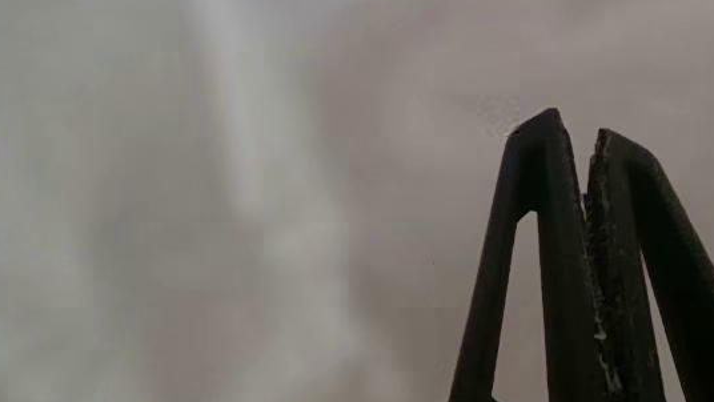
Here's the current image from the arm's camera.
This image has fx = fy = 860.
<question>What's the depth to the spot at 165,35, in cm?</question>
<answer>Around 23.2 centimeters.</answer>
<question>How far into the scene is the spot at 24,25, counting from the camera, in cm?</question>
<answer>22.9 centimeters, roughly.</answer>
<question>camera to the spot at 494,1 distance pls
I need it in cm.</question>
<answer>20.0 centimeters, roughly.</answer>
<question>depth of the spot at 355,300
I need it in cm.</question>
<answer>Roughly 23.3 centimeters from the viewpoint.</answer>
<question>Range to the spot at 360,76, in cm?</question>
<answer>About 21.6 centimeters.</answer>
